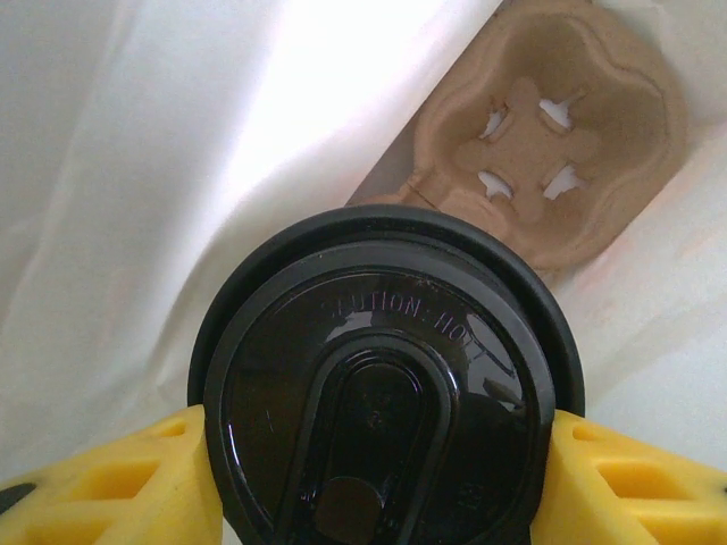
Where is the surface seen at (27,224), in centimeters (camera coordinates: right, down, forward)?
(-21.8, -3.1, 28.2)

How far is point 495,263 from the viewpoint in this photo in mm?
94

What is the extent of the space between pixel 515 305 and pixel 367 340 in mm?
31

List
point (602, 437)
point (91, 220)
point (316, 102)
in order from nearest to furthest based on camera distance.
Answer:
point (602, 437) → point (316, 102) → point (91, 220)

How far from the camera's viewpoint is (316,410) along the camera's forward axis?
0.084m

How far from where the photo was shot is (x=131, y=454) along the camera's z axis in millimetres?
72

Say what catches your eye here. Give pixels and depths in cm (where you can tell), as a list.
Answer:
- moulded pulp carrier (545, 125)
- white-lined gift bag (136, 170): 26.7 cm

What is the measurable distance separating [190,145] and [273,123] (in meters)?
0.052

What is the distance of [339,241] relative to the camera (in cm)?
9.5

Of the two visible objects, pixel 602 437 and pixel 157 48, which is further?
pixel 157 48

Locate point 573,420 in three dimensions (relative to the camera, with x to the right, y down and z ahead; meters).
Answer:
(0.038, 0.028, 0.083)

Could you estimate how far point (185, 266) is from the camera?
0.911 feet

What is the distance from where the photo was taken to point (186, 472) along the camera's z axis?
6.8 centimetres

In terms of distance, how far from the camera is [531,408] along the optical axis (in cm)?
8.3

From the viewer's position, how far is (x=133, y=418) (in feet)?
0.941

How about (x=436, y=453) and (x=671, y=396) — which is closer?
(x=436, y=453)

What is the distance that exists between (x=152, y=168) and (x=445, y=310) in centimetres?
24.3

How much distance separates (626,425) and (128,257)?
12.83 inches
